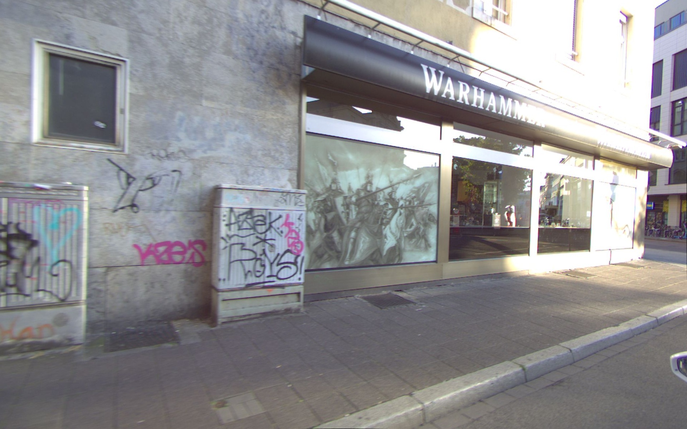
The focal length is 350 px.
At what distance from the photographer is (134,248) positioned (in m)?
3.92

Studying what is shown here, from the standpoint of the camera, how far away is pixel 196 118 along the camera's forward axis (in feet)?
13.9

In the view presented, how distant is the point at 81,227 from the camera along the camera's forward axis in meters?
3.59

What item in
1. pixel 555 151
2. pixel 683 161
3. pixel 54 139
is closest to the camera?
pixel 54 139

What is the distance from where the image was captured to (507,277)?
25.0 feet

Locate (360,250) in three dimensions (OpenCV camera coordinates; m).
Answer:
(0.22, 0.51, 5.66)

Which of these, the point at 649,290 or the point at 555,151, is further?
the point at 555,151

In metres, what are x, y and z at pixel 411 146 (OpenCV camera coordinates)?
(1.13, -1.18, 6.10)

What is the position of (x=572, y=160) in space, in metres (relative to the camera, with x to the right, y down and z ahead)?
(6.69, -1.61, 10.41)

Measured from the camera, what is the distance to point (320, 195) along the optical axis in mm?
5273

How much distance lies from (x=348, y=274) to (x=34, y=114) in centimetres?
415

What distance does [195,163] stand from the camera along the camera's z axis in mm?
4277

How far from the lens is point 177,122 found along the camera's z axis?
13.5ft

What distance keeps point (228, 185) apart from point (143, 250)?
117 centimetres

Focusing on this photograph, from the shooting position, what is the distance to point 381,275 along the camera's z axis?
604 cm

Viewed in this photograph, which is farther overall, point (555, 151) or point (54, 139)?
point (555, 151)

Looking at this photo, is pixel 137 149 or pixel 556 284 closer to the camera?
pixel 137 149

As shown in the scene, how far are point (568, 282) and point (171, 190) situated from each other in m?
7.65

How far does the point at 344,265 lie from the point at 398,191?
1.63 m

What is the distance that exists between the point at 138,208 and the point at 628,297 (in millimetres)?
8027

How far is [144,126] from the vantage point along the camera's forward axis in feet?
12.9

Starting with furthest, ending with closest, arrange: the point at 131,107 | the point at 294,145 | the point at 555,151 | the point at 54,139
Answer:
the point at 555,151 > the point at 294,145 > the point at 131,107 > the point at 54,139

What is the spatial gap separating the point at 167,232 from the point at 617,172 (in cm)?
1395
